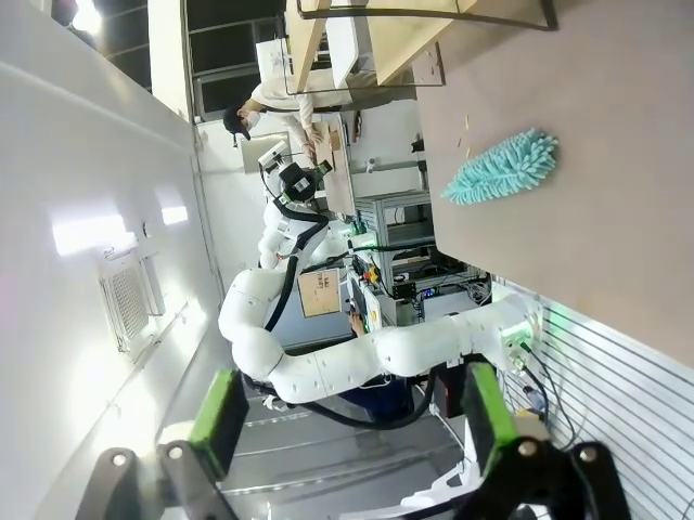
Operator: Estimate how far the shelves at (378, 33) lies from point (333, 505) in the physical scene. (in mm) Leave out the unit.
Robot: 4538
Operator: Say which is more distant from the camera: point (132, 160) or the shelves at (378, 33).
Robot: point (132, 160)
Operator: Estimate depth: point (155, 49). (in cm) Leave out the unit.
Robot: 490
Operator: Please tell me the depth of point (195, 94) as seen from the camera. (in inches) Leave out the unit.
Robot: 222
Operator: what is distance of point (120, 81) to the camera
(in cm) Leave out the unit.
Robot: 318
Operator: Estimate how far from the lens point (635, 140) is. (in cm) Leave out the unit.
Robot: 35
